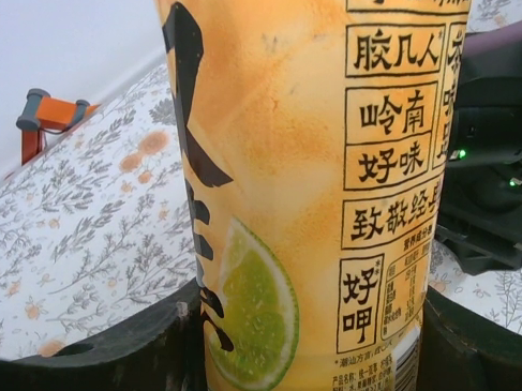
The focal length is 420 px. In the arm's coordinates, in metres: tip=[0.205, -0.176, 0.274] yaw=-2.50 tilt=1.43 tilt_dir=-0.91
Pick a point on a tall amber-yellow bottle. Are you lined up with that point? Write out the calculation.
Tall amber-yellow bottle: pixel (313, 68)
Spot straight below the gripper: (311, 271)
Error right in the image: about 0.018 m
Error up in the image: about -0.013 m, after correcting for the viewing angle (in raw pixels, the point is above the landing spot)
Image right, in the arm's axes = (cos(yaw), sin(yaw)) = (cos(-2.50), sin(-2.50)) = (-0.801, -0.598)
Image up, in the arm's axes = (-sin(yaw), cos(yaw)) = (0.598, -0.801)
Move = error right * image right + error up * image up = 0.018 * (-0.801, -0.598) + (-0.013) * (0.598, -0.801) = (-0.022, 0.000) m
New position = tip + move = (0.205, -0.176) + (-0.022, 0.000) = (0.183, -0.176) m
Length of the move = sqrt((-0.022)^2 + 0.000^2) = 0.022 m
Lined up (within 0.02 m)? 0.022 >= 0.02, so no
